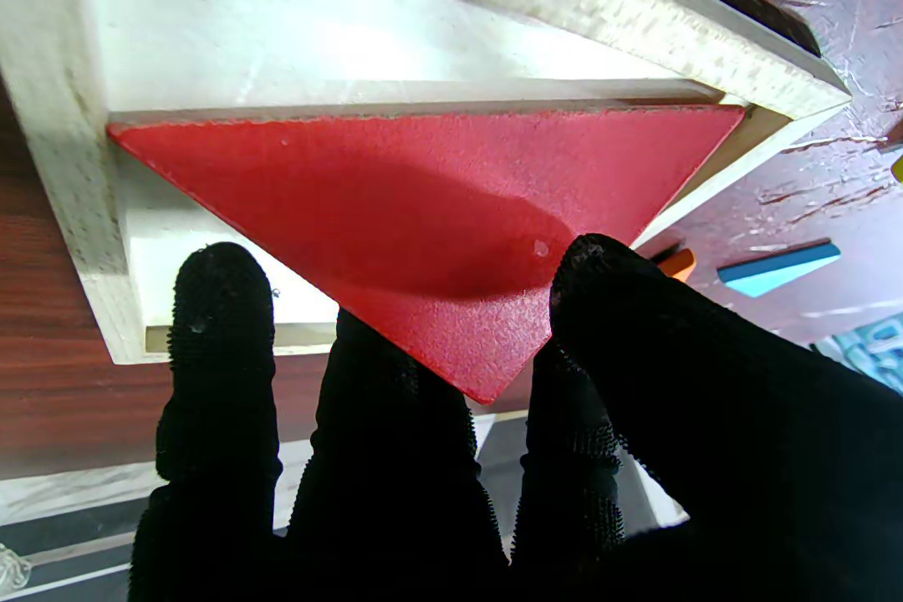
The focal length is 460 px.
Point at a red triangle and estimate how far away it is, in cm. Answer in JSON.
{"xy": [423, 210], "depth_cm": 9.8}
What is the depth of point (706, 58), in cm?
8.7
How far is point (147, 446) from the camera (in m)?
0.339
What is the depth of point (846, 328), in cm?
57.2
